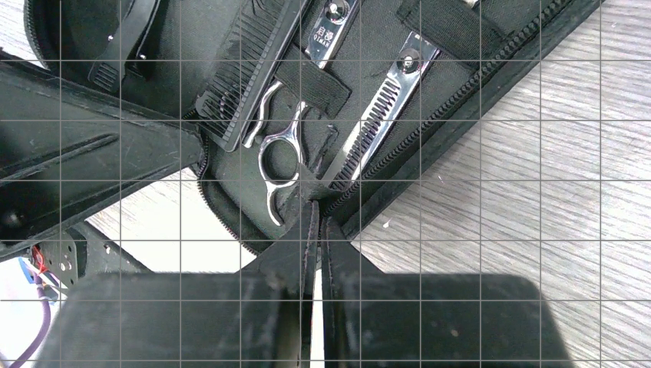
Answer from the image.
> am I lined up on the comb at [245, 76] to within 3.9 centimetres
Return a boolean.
false
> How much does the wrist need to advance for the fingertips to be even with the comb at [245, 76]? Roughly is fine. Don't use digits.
six centimetres
